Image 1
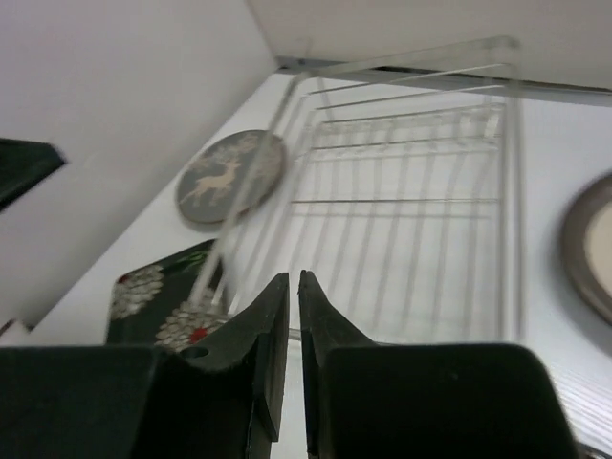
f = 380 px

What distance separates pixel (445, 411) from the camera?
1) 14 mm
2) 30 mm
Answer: 2) 30 mm
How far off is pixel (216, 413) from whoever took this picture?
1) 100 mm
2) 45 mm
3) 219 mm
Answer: 2) 45 mm
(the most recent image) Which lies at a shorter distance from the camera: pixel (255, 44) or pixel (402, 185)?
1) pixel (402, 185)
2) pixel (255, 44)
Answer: 1) pixel (402, 185)
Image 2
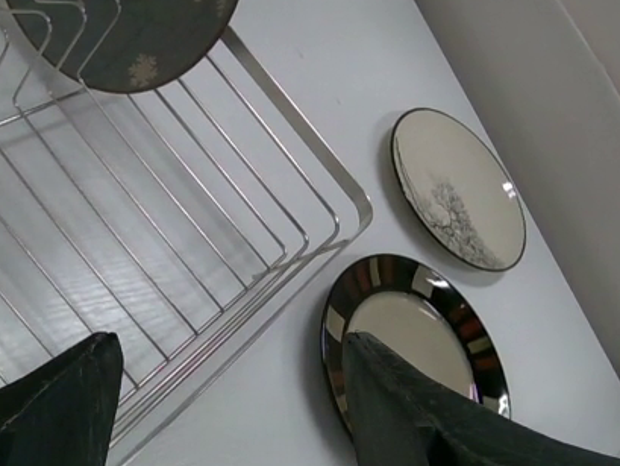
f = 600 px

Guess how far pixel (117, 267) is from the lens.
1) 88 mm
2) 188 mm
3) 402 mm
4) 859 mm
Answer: 3) 402 mm
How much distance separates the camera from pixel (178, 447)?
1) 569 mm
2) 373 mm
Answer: 2) 373 mm
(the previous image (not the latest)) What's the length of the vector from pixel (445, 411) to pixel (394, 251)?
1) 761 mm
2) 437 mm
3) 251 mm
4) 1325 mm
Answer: 2) 437 mm
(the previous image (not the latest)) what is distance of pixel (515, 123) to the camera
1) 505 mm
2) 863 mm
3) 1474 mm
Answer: 1) 505 mm
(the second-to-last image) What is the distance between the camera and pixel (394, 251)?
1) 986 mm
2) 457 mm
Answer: 2) 457 mm
